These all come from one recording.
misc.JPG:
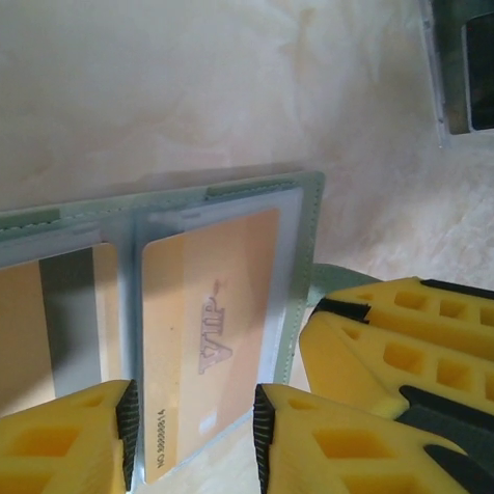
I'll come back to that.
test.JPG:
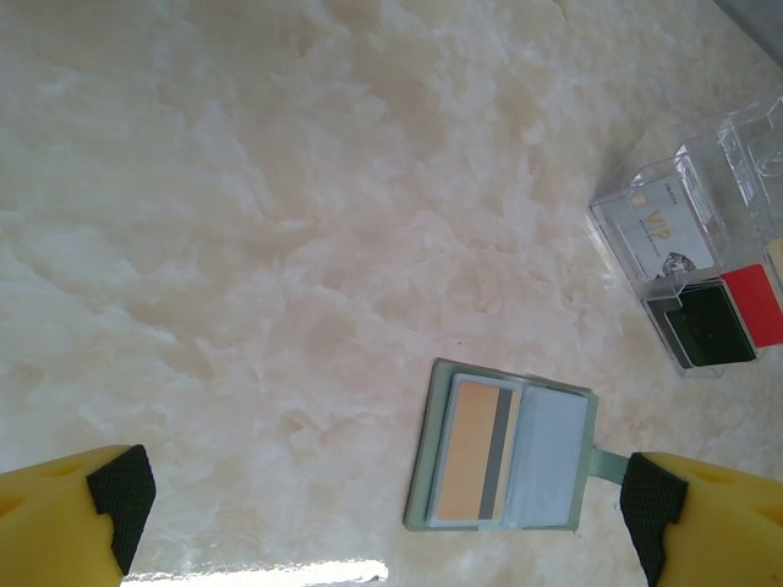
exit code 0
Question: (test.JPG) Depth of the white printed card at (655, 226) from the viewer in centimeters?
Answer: 36.9

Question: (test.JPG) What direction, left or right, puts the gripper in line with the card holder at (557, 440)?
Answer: right

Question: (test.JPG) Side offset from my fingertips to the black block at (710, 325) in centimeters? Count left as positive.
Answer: -26.8

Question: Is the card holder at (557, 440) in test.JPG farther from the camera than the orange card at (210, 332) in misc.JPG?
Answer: yes

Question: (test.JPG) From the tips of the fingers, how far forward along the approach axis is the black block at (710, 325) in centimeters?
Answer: 27.7

